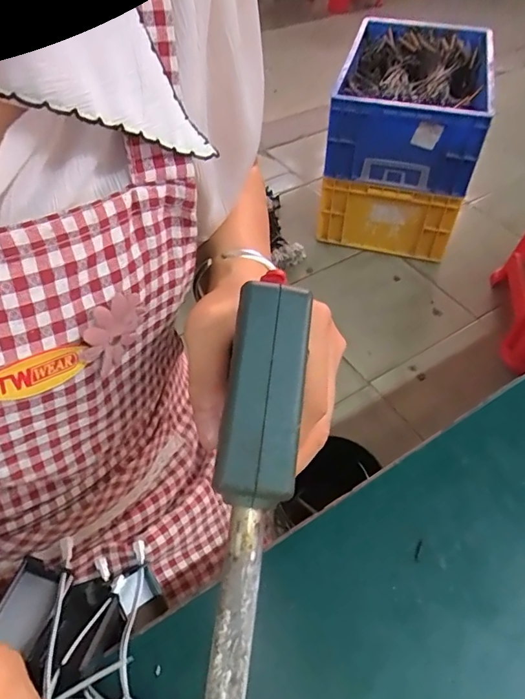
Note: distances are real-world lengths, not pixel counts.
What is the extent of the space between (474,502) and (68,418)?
0.24 m

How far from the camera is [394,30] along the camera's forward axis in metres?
1.41

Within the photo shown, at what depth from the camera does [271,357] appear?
0.17 m

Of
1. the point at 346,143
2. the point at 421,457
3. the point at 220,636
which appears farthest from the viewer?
the point at 346,143

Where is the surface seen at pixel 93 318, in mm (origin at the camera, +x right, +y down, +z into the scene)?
(-72, -13, 206)

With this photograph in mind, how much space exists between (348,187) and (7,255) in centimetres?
127.3

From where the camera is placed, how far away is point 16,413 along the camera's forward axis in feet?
0.68

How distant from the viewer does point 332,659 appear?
249 mm

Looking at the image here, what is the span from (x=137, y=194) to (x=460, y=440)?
251 millimetres

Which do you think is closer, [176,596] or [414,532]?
[414,532]

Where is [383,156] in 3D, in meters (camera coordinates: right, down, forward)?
(0.310, -0.496, 1.247)

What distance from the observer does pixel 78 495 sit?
1.042 ft

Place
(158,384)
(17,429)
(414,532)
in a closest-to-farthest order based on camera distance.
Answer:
(17,429), (414,532), (158,384)

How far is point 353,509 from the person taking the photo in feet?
0.96

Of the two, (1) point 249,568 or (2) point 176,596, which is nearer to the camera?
(1) point 249,568

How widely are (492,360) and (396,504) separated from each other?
113.9 centimetres

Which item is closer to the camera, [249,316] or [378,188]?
[249,316]

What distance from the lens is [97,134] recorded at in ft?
0.64

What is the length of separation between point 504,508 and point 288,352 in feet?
0.67

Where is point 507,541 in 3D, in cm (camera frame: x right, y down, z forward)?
(14.2, 11.1, 28.1)

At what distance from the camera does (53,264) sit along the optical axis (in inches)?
7.42

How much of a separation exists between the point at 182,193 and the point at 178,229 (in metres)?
0.02

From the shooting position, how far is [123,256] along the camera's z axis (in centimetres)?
21.0
